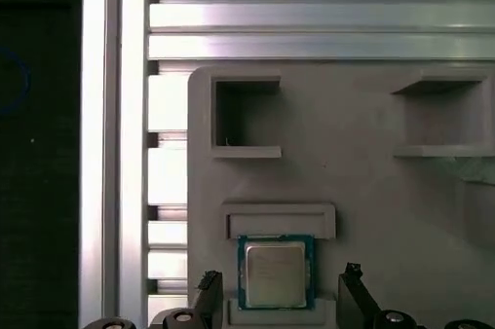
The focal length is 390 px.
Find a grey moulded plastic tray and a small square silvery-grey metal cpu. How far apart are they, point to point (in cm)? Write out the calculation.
Grey moulded plastic tray: at (323, 151), depth ≈ 20.5 cm
Small square silvery-grey metal cpu: at (275, 277), depth ≈ 18.9 cm
Gap across the image ≈ 6.7 cm
Depth gap = 20.5 - 18.9 = 1.6 cm
Total distance = √(gap across the image² + depth gap²) = √(6.7² + 1.6²) = 6.9 cm
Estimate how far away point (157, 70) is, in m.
0.217
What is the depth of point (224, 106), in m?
0.190
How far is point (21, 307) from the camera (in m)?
1.067
